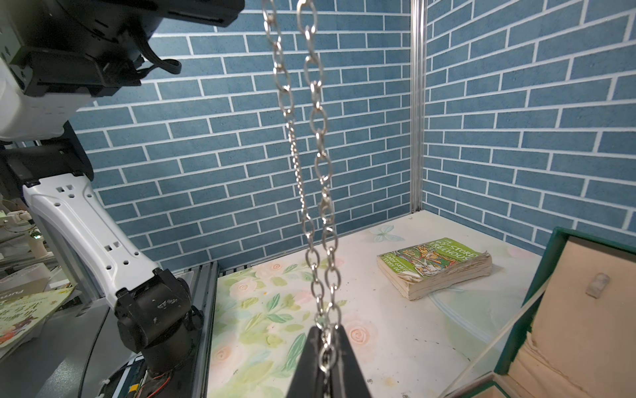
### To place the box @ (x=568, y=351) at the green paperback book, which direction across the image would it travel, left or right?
left

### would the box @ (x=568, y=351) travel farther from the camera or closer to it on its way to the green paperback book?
farther

